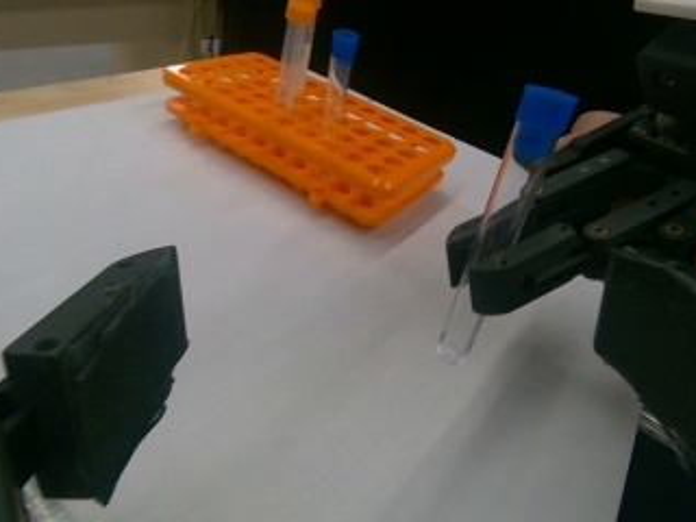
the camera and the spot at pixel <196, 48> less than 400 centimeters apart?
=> Yes.
